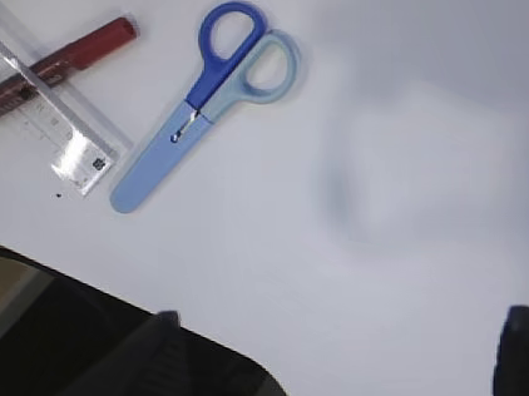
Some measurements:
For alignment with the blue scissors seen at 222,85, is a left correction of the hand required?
Yes
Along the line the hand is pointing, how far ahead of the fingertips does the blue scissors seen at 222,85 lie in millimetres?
195 mm
